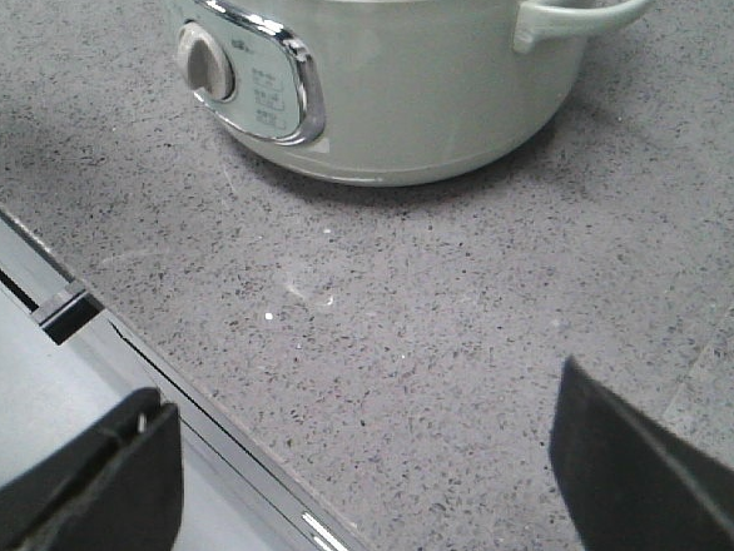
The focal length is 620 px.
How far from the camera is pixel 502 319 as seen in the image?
32.2 cm

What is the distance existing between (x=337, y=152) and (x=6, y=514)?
0.263 metres

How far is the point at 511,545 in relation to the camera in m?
0.262

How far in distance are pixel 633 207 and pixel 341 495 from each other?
0.758ft

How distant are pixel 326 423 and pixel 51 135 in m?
0.272

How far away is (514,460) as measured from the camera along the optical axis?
28.1 centimetres

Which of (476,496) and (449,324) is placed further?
(449,324)

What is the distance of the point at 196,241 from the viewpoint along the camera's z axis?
35.2 cm

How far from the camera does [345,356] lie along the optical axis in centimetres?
31.0

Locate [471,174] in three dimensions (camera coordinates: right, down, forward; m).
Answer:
(0.064, -0.062, 0.378)

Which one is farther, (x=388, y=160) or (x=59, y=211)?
(x=59, y=211)

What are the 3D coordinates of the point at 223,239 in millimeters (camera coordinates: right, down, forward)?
(-82, -21, 352)

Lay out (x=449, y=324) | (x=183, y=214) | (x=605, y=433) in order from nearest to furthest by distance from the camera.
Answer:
1. (x=605, y=433)
2. (x=449, y=324)
3. (x=183, y=214)

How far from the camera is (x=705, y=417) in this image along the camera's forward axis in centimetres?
29.2

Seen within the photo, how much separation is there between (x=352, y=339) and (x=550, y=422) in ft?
0.333

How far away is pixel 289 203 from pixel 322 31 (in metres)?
0.126

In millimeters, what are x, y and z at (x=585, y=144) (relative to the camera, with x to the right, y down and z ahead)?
(137, -82, 391)

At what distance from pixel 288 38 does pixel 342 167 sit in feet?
0.259

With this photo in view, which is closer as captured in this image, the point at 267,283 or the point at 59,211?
the point at 267,283

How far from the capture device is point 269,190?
14.66 inches

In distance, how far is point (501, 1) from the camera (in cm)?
26.0

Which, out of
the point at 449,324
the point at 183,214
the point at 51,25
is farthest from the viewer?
the point at 51,25

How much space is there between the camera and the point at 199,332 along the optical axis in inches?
12.54
